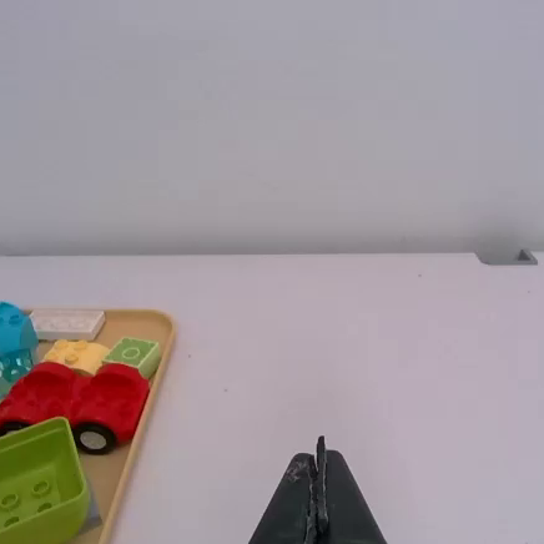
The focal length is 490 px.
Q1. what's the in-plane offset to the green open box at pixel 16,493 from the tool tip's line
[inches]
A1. Left 6.4in, down 5.5in.

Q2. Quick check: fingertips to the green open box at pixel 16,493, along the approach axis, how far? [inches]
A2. 4.9in.

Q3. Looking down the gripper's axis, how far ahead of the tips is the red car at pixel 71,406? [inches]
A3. 7.6in.

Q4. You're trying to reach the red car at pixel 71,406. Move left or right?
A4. Left.

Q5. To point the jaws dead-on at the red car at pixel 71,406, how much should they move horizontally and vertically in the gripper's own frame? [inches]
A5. Left 6.3in, down 5.2in.

